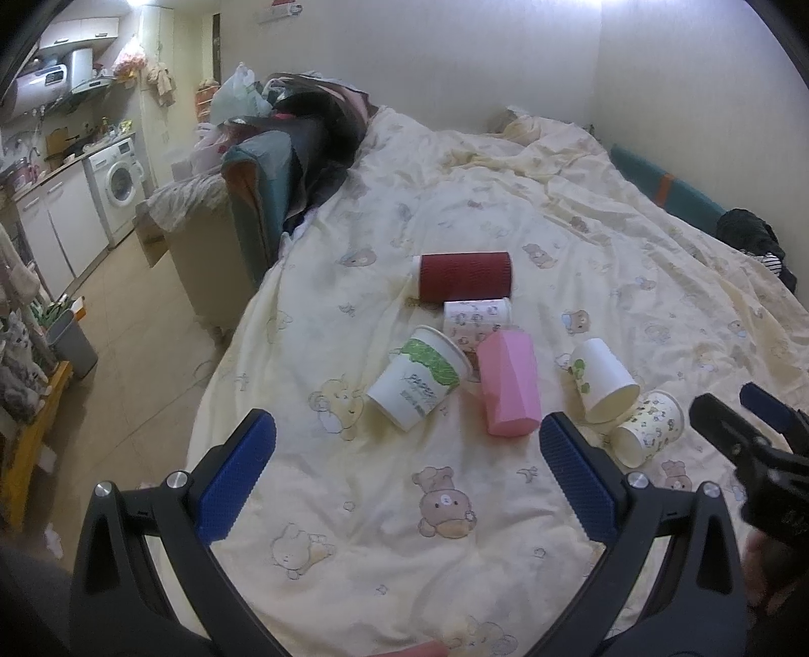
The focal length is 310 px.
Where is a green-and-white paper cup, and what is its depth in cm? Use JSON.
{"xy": [420, 387], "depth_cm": 26.6}
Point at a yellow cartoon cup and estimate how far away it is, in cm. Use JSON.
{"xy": [646, 426], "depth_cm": 23.5}
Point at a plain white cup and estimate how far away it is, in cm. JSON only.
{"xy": [604, 379], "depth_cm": 27.6}
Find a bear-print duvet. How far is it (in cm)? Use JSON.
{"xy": [455, 510], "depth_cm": 23.2}
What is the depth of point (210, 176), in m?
0.60
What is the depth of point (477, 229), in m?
0.59
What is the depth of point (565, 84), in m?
1.19
